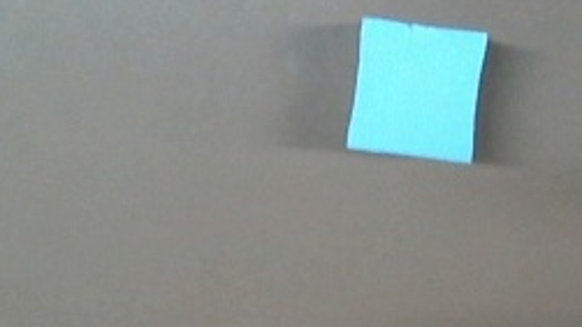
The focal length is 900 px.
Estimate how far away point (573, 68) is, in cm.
46.9
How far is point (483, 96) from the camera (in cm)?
47.3
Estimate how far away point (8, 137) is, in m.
0.484
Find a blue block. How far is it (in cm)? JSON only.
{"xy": [418, 70], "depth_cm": 41.9}
